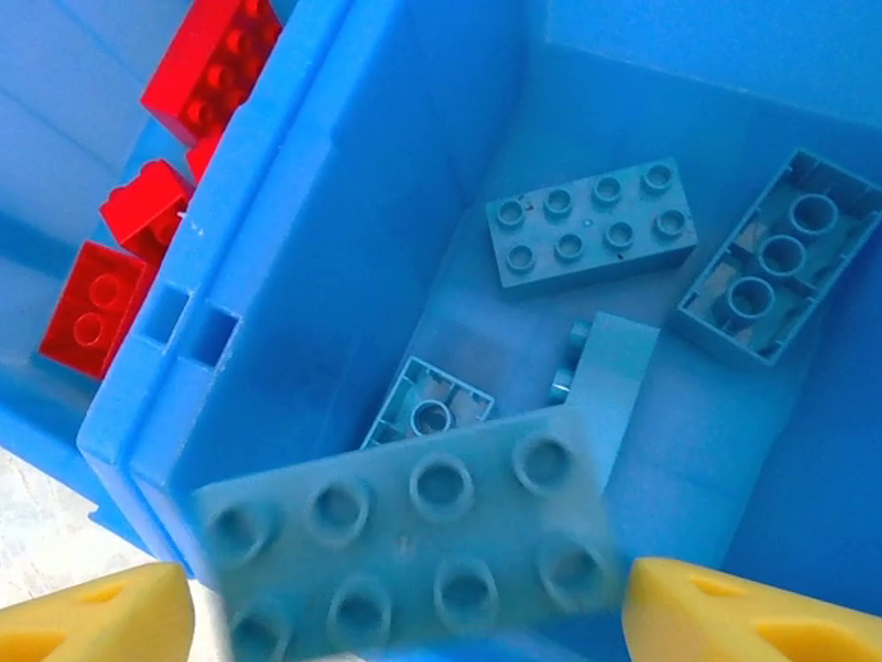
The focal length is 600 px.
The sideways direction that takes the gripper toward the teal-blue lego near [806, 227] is right.
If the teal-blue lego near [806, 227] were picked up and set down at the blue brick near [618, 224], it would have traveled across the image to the left.
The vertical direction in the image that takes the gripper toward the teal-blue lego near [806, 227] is up.
